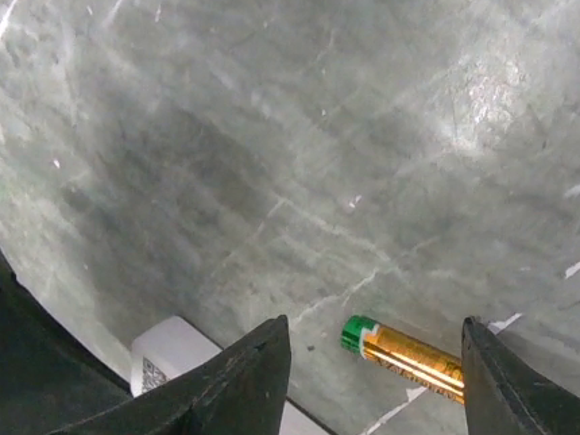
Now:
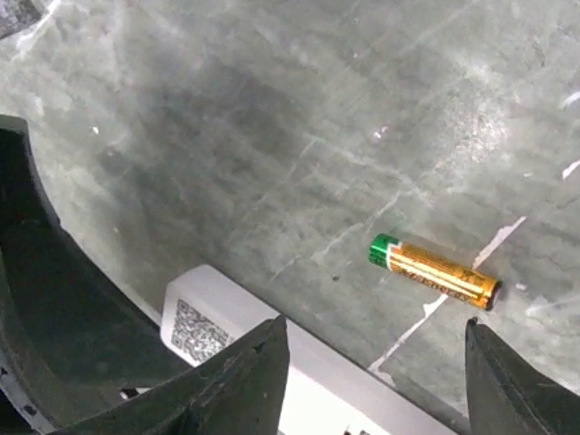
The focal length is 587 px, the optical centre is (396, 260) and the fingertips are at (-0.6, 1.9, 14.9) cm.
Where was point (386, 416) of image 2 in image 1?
out of view
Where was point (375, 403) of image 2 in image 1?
out of view
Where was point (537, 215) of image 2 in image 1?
[534, 314]
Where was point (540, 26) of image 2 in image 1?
[541, 99]
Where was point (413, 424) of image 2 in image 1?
out of view
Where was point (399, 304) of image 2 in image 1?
[380, 384]
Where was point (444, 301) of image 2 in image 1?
[427, 391]
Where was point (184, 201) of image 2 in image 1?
[150, 248]
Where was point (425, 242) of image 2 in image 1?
[406, 326]
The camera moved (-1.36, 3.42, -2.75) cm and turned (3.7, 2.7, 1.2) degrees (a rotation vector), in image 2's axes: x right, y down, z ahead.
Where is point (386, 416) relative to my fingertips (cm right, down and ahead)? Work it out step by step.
In image 1: out of view, so can't triangulate
Estimated depth: about 20.5 cm
Right of the camera = (x - centre x) * depth / focal length = (386 - 396) * 20.5 / 587 = -0.3 cm
Down from the camera = (y - centre y) * depth / focal length = (416 - 260) * 20.5 / 587 = 5.4 cm
From the fingertips = (right, down, depth) - fingertips = (-0.3, 5.4, 20.5) - (-0.6, 1.9, 14.9) = (0.3, 3.5, 5.6) cm
Between the fingers? no
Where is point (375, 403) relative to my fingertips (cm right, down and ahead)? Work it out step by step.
In image 1: out of view, so can't triangulate
Estimated depth: about 20.9 cm
Right of the camera = (x - centre x) * depth / focal length = (375 - 396) * 20.9 / 587 = -0.7 cm
Down from the camera = (y - centre y) * depth / focal length = (403 - 260) * 20.9 / 587 = 5.1 cm
From the fingertips = (right, down, depth) - fingertips = (-0.7, 5.1, 20.9) - (-0.6, 1.9, 14.9) = (-0.1, 3.2, 6.0) cm
Between the fingers? no
